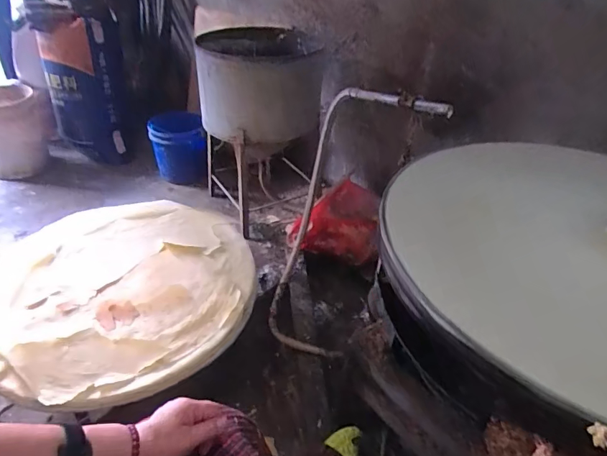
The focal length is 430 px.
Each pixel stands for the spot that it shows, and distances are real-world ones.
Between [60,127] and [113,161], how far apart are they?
39.3cm

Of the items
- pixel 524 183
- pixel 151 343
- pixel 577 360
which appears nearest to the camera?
pixel 577 360

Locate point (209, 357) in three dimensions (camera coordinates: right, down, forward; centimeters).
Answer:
(-22.1, 30.3, 100.4)

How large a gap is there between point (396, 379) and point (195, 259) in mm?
669

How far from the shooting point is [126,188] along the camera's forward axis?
2146 millimetres

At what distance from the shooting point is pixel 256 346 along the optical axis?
1.505 meters

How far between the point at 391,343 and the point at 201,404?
19.12 inches

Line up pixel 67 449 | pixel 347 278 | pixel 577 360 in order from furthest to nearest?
1. pixel 347 278
2. pixel 577 360
3. pixel 67 449

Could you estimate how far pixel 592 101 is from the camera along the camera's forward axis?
4.078ft

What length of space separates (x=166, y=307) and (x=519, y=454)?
84.0 cm

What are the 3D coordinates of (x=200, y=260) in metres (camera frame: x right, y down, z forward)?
(-0.310, 0.097, 1.275)

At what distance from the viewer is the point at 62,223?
4.600 ft

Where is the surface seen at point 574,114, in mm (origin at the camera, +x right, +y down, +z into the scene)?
(800, -337, 1274)

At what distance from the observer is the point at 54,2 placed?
2.145 m

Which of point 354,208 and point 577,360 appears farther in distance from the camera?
point 354,208

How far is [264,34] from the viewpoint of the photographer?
1.626 m

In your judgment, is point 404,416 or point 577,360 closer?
point 577,360

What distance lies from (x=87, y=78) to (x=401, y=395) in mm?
2026

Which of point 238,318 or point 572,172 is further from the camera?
point 238,318

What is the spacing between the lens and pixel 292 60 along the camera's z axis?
4.573 ft

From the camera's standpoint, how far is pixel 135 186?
7.047ft

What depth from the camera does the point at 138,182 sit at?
214.8cm

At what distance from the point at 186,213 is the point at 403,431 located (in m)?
0.925
